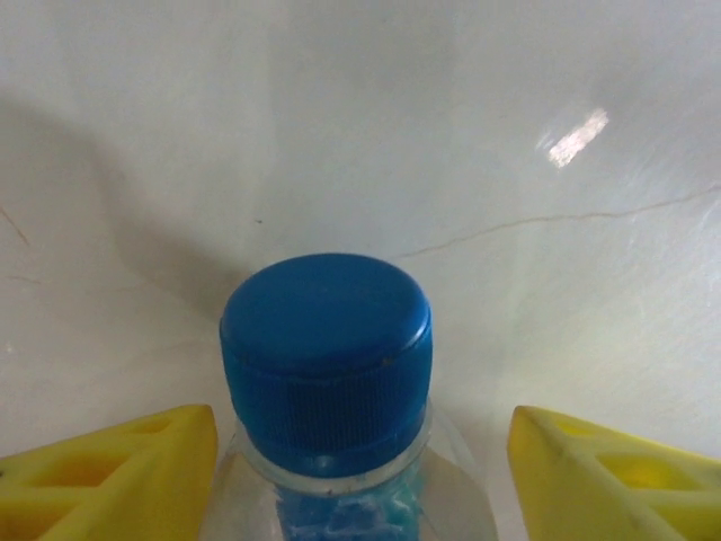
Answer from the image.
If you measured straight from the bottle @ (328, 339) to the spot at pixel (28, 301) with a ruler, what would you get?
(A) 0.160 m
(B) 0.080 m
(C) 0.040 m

(B) 0.080 m

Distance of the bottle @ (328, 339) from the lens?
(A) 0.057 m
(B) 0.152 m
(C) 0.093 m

(A) 0.057 m

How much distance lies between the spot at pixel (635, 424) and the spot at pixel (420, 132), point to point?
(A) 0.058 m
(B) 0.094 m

(B) 0.094 m

